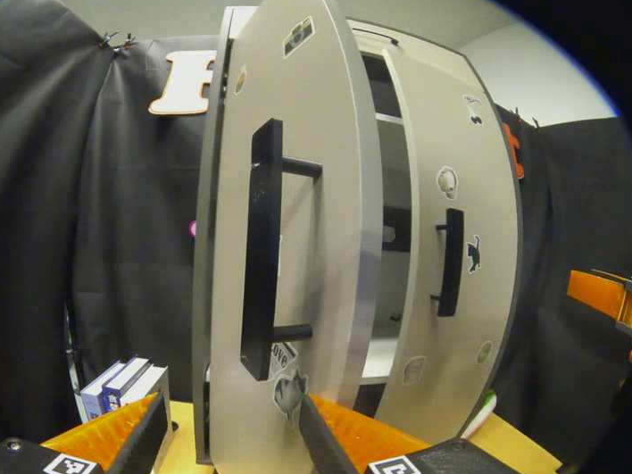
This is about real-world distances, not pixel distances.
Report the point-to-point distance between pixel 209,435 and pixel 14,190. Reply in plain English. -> distance from pixel 209,435 to pixel 14,190 is roughly 64.2 centimeters
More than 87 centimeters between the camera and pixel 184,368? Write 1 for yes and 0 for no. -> 0
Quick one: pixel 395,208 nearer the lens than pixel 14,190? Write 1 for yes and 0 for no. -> 0
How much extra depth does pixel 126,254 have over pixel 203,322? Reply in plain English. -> The additional distance from the camera to pixel 126,254, beyond pixel 203,322, is 28.9 centimeters.
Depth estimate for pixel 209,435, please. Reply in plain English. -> The range from the camera to pixel 209,435 is 31.7 centimeters.
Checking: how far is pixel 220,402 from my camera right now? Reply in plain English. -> The camera sees pixel 220,402 at a depth of 27.7 centimeters.
